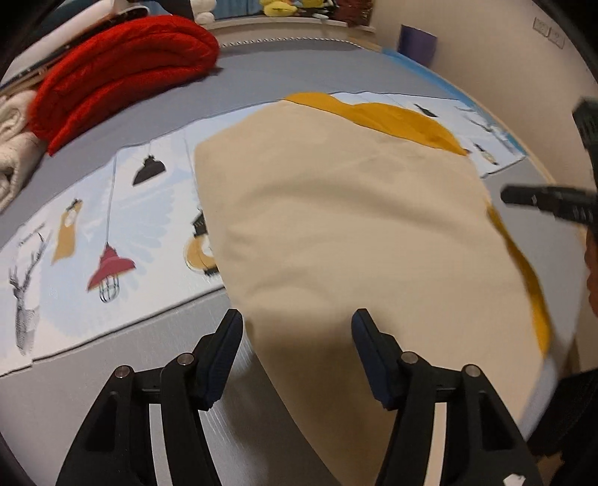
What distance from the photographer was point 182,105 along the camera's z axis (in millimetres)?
375

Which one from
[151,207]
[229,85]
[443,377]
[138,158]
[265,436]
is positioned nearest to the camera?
[443,377]

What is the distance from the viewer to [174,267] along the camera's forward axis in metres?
0.20

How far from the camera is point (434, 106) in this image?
0.47 metres

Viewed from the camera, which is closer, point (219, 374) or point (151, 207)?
point (219, 374)

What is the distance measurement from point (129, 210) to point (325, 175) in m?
0.25

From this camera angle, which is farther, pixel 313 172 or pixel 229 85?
pixel 229 85

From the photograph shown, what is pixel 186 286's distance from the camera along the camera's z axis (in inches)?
7.78

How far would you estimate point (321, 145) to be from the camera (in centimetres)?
18.1

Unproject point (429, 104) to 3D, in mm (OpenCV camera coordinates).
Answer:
(379, -430, 476)

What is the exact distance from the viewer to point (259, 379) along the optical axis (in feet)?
0.52

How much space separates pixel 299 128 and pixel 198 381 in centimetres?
20.5

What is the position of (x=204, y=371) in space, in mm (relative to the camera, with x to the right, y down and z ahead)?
(-32, 40, 67)

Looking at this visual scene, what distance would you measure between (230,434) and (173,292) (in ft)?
0.45

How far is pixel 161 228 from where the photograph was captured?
0.742 feet

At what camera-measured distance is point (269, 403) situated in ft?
0.49

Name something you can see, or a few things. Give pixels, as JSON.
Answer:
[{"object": "purple bin", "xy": [417, 43]}, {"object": "folded red blanket", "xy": [123, 75]}, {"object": "printed light-blue mat", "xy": [93, 224]}]

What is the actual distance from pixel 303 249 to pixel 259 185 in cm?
6.3
